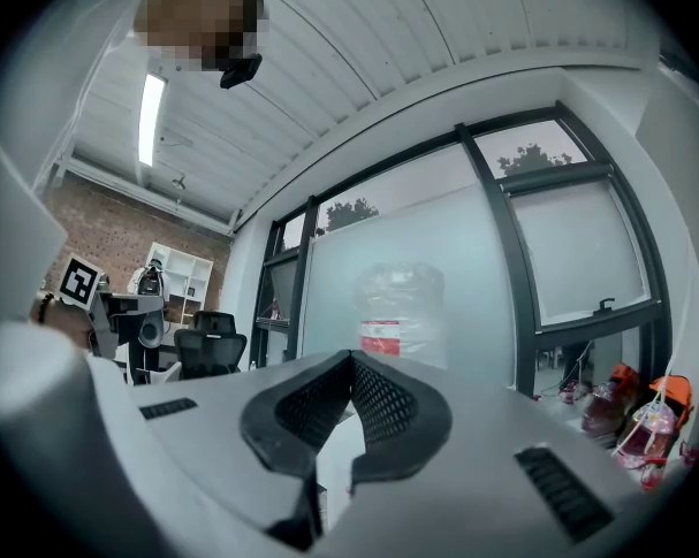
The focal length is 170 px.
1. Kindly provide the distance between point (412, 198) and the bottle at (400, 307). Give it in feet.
3.7 ft
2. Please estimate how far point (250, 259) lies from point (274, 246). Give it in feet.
1.4 ft
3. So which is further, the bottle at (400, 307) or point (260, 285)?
point (260, 285)
